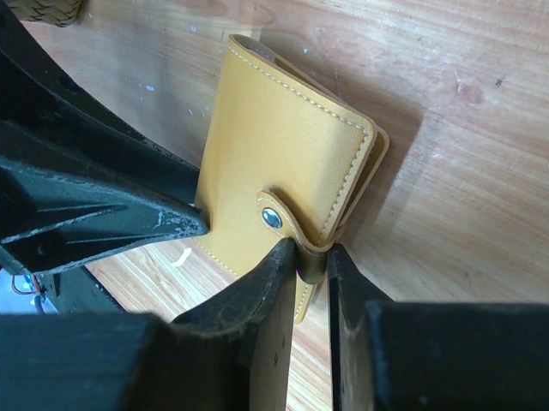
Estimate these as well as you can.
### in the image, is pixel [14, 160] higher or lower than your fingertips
In the image, pixel [14, 160] appears higher than the fingertips.

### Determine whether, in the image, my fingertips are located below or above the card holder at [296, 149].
In the image, the fingertips are below the card holder at [296, 149].

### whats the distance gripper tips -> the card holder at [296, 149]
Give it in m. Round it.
Looks like 0.04 m.

